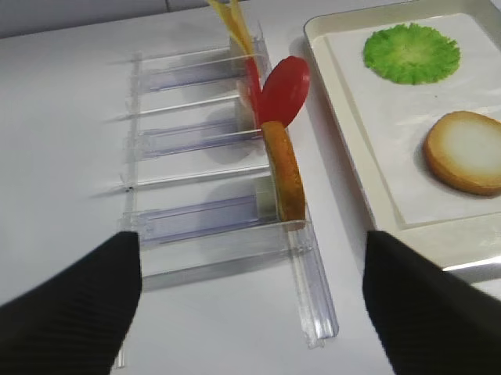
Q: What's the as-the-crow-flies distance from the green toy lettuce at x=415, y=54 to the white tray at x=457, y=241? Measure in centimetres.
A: Somewhere around 25.8 centimetres.
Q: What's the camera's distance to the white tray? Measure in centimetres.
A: I'd say 34.9 centimetres.
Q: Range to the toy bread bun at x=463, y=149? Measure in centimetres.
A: It's roughly 38.5 centimetres from the lens.
